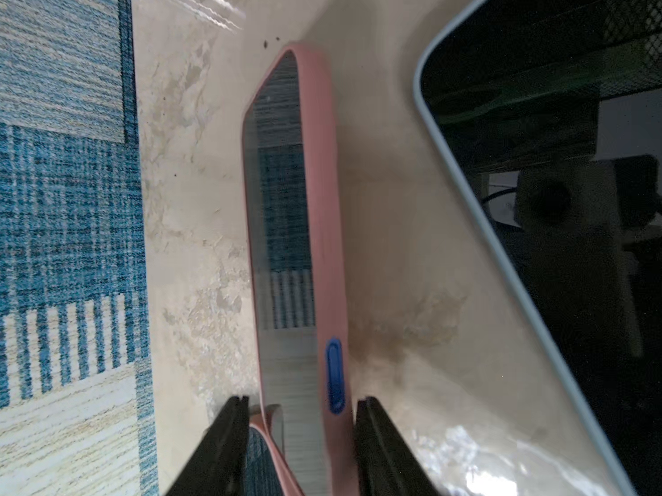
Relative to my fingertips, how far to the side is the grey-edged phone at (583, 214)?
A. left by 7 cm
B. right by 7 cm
B.

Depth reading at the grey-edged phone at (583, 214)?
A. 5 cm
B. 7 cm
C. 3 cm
B.

